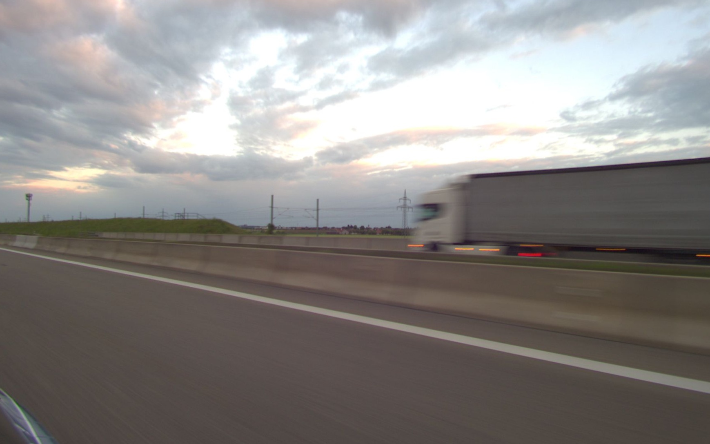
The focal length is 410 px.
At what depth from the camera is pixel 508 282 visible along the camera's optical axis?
609cm

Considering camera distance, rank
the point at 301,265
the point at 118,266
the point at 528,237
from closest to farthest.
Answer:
the point at 301,265 < the point at 118,266 < the point at 528,237

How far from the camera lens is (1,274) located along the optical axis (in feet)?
39.8

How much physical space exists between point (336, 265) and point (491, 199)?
477 inches

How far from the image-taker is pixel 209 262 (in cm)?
1160

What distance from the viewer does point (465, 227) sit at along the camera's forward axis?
62.7 ft

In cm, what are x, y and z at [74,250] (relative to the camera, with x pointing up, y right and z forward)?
(-136, -1394, 2005)

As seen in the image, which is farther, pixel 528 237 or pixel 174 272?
pixel 528 237

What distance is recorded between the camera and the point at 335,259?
8427mm

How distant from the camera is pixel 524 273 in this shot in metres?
5.95

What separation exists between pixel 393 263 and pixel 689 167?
12678 mm

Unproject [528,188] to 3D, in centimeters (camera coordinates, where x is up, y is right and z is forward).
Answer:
(137, 732, 1726)

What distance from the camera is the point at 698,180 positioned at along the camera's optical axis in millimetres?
13759

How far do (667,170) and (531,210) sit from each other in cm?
468

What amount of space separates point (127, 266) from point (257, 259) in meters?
6.87

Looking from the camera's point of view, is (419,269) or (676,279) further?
(419,269)

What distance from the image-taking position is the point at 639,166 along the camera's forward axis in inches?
584

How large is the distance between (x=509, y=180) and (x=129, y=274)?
49.1 ft

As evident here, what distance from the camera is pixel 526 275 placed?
233 inches

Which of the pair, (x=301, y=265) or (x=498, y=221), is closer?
(x=301, y=265)

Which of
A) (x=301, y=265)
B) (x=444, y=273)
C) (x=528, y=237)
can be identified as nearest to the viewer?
(x=444, y=273)

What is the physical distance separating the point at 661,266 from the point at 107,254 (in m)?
18.5

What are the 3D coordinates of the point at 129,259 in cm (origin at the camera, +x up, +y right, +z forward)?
(-138, -847, 1518)
